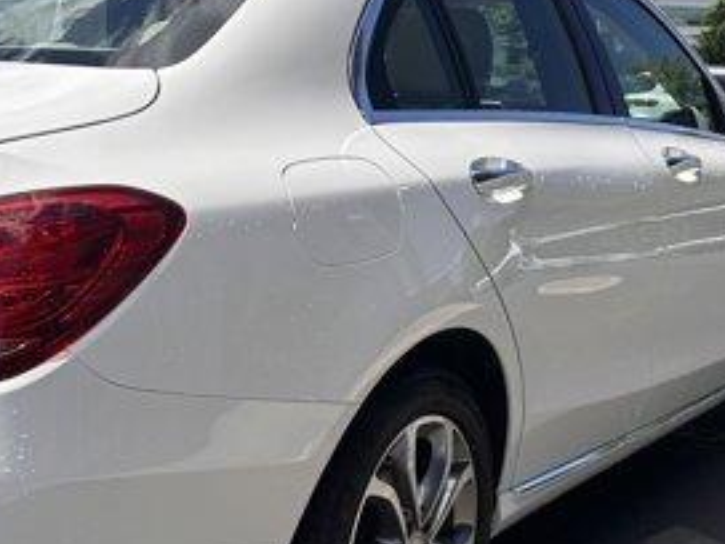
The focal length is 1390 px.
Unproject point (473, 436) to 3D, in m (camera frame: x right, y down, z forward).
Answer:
(0.23, 0.35, 2.96)

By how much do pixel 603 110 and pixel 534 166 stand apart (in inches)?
27.4

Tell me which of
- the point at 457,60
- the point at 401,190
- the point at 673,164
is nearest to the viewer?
the point at 401,190

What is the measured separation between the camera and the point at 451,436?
290cm

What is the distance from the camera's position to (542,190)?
3.19m

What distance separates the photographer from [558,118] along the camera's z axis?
351cm

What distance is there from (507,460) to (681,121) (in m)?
1.60

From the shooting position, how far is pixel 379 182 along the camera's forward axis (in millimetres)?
2620

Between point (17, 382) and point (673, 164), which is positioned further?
point (673, 164)

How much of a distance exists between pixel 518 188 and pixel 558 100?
59 cm

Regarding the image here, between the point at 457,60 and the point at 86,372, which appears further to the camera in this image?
the point at 457,60

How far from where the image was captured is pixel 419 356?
2.78 metres

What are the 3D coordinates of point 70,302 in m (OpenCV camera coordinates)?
(-0.42, 0.04, 1.99)

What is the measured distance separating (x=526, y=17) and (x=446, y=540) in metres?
1.39

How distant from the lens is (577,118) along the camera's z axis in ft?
11.8

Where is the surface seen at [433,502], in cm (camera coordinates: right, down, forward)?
(15, 48, 290)

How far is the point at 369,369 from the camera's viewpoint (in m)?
2.51

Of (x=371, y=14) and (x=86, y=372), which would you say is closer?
(x=86, y=372)

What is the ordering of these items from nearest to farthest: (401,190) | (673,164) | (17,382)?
(17,382), (401,190), (673,164)

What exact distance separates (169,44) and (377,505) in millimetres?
967

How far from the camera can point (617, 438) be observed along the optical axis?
384 centimetres

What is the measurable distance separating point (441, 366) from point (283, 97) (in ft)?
2.22

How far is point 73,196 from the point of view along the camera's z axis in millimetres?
2043
